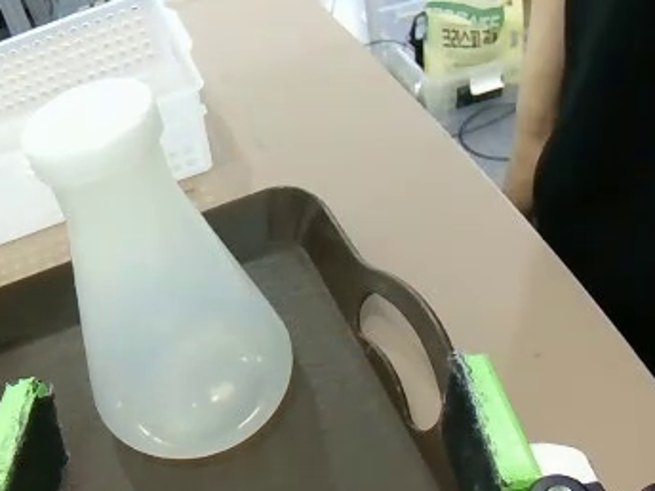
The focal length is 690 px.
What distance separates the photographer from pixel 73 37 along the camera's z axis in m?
0.57

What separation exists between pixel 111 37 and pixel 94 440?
390 mm

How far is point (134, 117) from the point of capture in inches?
8.46

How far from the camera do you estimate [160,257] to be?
0.795 feet

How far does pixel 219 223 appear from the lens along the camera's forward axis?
1.340ft

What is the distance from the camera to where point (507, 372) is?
0.34 meters

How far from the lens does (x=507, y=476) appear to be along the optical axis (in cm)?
10.4

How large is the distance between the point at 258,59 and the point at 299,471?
1.310ft

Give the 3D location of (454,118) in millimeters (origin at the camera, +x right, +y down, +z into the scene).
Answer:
(365, -356, 1924)

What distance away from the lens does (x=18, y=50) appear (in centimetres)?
55.3

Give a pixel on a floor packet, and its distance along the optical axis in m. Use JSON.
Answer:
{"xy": [461, 42], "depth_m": 1.814}

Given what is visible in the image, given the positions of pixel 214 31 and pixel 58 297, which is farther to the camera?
pixel 214 31

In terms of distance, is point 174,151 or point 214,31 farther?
point 214,31

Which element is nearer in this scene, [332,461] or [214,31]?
[332,461]

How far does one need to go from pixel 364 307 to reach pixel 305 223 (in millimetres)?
69

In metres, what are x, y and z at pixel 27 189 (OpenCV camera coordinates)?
(-0.203, -0.038, 0.437)

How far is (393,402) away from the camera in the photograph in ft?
1.07

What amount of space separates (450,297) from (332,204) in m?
0.11
